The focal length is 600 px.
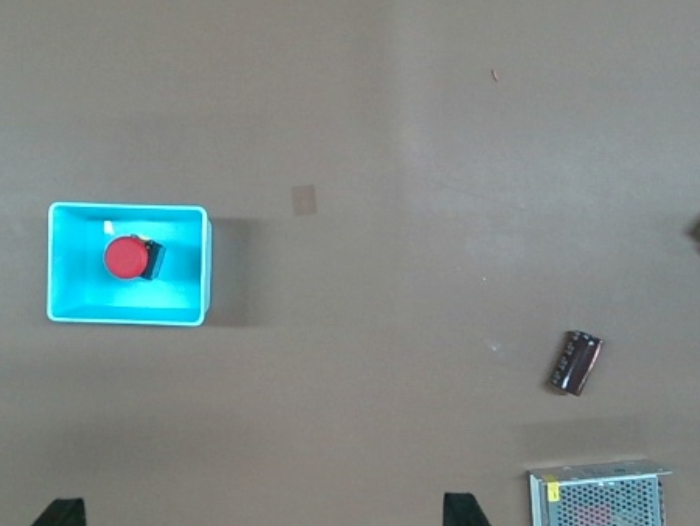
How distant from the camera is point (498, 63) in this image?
0.63m

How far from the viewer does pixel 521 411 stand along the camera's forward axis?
62.8cm

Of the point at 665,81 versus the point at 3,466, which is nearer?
the point at 3,466

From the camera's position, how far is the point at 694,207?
640 millimetres

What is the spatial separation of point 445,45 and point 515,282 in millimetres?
250

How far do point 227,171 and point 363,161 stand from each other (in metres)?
0.14

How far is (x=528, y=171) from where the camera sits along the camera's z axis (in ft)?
2.06

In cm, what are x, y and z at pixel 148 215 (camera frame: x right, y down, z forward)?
(-19.5, -4.6, 57.1)

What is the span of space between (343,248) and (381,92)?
16.2 cm

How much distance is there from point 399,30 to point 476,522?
1.861 feet

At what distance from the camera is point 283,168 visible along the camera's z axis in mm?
611

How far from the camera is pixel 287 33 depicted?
611 mm

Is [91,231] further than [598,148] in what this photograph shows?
No

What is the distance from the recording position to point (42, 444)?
1.945ft

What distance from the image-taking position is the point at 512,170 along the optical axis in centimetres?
62.7

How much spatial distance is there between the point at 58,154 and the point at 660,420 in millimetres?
676

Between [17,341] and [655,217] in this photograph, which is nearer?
[17,341]

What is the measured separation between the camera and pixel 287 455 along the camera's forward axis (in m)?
0.61

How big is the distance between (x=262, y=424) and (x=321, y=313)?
0.422 ft

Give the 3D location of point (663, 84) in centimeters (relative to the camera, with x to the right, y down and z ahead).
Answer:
(31.6, -18.0, 63.8)

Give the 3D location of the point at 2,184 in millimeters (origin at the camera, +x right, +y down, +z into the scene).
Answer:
(-355, -81, 591)
